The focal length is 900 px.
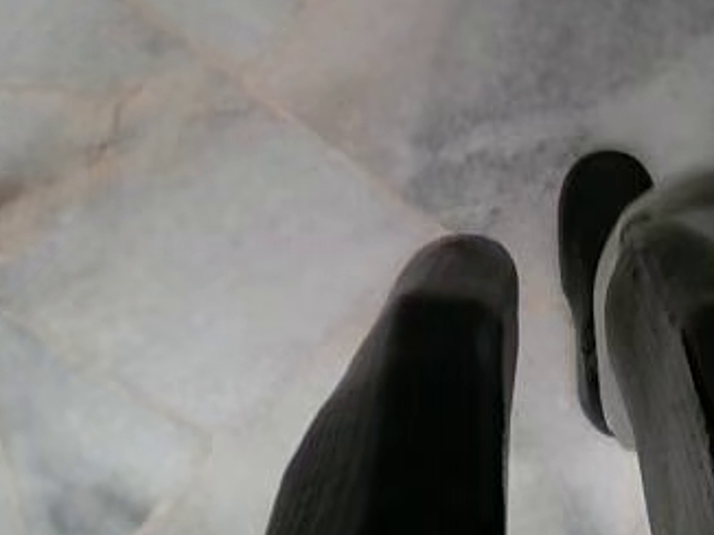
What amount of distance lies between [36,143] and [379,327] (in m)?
0.657

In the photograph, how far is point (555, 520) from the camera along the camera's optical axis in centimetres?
64.8

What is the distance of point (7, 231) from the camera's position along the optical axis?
0.700m

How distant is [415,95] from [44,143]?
273 mm

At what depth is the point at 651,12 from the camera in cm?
58.1

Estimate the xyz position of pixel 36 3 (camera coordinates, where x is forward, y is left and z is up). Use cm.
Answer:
(66.7, 22.7, 19.0)

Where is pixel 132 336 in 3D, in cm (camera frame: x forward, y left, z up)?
(69.4, 16.2, -4.9)

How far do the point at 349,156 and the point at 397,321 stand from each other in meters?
0.568

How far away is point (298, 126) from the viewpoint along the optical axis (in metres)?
0.643

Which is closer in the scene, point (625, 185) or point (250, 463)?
point (625, 185)

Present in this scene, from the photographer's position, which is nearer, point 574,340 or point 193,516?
point 574,340

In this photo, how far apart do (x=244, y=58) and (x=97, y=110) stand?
11.5cm

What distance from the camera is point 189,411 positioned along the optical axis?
27.38 inches

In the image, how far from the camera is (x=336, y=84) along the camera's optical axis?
63.2cm

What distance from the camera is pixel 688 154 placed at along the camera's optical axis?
590mm

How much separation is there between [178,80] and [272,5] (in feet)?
0.285

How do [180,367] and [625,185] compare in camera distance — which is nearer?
[625,185]

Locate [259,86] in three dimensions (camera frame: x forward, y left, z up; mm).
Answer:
(644, 68, 129)

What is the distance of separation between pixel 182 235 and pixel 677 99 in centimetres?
36.8

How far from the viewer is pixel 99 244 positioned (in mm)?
688

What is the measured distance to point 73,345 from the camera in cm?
70.5
